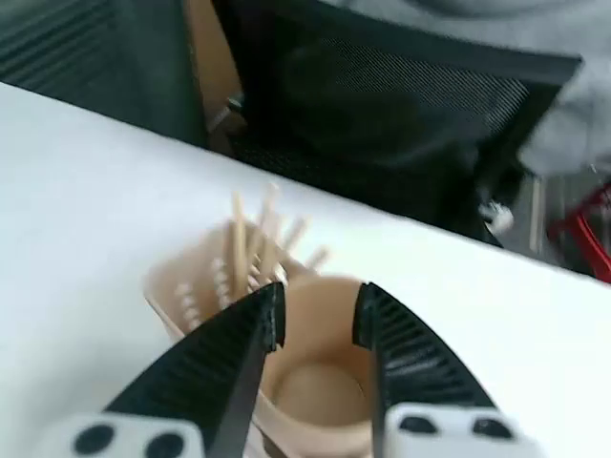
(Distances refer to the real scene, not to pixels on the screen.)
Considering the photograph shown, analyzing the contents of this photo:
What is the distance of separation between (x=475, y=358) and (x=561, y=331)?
0.300 ft

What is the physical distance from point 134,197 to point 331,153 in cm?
26.6

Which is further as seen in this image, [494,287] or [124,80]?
[124,80]

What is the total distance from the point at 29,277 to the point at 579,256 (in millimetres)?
1328

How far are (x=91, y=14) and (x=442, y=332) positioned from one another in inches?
30.03

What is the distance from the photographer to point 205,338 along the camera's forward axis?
10.4 cm

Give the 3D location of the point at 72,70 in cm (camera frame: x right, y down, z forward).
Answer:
(-40.4, -26.8, 76.8)

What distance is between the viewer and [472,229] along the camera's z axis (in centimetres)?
59.2

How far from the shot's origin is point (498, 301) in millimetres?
414

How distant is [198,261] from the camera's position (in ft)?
0.838

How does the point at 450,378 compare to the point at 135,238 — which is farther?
the point at 135,238

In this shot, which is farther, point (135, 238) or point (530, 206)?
point (530, 206)

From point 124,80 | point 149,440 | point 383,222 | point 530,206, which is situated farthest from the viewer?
point 530,206

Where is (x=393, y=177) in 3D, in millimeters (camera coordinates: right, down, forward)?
(125, -59, 585)

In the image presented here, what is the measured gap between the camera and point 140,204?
1.506ft

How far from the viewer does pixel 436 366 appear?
0.094 meters

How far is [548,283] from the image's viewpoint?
42.9cm

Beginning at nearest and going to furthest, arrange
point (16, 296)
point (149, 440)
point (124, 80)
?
point (149, 440) → point (16, 296) → point (124, 80)

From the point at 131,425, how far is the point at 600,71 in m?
0.554

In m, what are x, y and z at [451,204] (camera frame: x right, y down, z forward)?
(0.201, -0.023, 0.582)

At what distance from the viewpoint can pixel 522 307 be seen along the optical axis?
0.411 meters

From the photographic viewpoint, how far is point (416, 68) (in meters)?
0.431

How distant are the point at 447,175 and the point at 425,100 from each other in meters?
0.122
